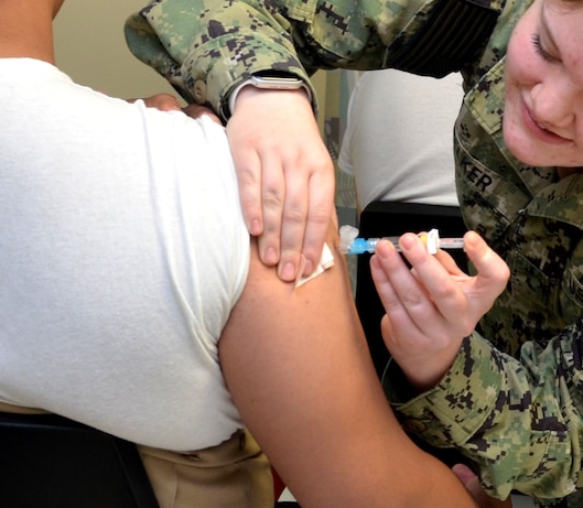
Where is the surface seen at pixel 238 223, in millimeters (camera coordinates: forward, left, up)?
(1018, 40, 24)

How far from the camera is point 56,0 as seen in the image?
117cm

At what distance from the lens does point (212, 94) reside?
120cm

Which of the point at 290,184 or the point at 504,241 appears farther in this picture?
the point at 504,241

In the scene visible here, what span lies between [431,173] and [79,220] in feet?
4.23

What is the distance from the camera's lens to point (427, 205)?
206 centimetres

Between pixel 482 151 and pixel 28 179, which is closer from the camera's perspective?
pixel 28 179

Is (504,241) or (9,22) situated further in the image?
(504,241)

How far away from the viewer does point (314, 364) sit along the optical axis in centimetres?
104

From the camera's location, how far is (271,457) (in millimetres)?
1093

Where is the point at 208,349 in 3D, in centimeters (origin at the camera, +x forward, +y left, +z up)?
(104, 6, -7)

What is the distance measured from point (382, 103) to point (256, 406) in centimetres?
132

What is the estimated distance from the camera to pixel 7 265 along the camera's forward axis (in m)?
1.01

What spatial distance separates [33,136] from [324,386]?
0.29 m

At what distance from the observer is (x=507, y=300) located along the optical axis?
145 cm

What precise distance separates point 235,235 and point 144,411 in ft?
0.51

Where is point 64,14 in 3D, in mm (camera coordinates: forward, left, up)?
(2614, 450, 473)

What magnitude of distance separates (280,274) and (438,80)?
4.34 feet

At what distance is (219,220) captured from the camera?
1.01 metres

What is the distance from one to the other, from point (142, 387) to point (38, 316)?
0.32ft

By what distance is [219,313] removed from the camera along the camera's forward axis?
1030 mm
